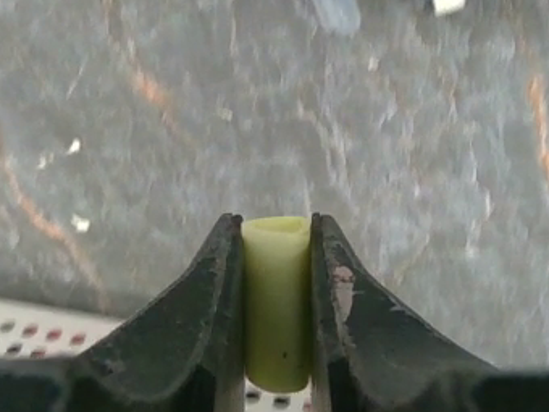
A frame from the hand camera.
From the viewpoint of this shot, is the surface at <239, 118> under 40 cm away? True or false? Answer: True.
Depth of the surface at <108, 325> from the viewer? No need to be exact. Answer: 40 cm.
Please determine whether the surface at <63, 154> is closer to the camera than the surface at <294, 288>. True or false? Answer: False.
